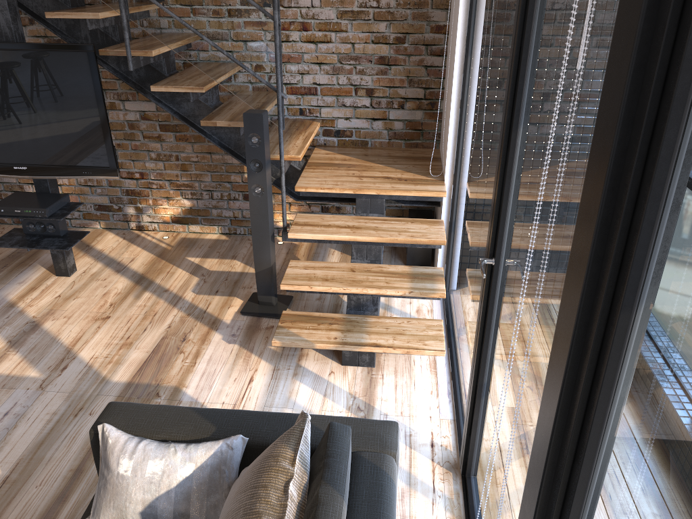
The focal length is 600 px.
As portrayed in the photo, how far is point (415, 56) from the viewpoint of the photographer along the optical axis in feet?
13.0

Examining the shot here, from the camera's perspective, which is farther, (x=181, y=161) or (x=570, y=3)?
(x=181, y=161)

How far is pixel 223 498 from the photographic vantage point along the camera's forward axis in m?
1.79

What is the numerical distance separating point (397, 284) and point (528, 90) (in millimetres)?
1658

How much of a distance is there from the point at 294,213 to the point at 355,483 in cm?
306

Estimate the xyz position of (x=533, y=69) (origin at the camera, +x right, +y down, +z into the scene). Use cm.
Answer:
(51, -55, 164)

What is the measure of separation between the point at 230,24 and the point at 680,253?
2.82m

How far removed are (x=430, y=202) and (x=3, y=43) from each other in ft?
8.54

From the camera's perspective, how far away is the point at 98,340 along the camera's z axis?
3382 mm

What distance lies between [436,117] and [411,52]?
0.47 meters

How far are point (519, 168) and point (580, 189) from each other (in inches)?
24.9

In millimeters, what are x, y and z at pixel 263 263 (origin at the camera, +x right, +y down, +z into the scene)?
(-489, -33, 3538)

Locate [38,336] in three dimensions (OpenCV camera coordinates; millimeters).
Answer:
(-1750, 388, 3415)

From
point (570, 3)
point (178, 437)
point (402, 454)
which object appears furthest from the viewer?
point (402, 454)

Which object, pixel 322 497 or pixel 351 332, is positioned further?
pixel 351 332

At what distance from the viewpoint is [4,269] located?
4.16 metres

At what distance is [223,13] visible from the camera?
3049 mm

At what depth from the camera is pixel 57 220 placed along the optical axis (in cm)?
375

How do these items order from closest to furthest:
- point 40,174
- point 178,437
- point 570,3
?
1. point 570,3
2. point 178,437
3. point 40,174

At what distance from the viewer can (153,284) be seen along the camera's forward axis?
397 centimetres

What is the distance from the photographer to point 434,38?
12.8 ft

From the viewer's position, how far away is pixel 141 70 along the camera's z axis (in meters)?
3.72

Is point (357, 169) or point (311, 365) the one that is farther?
point (357, 169)
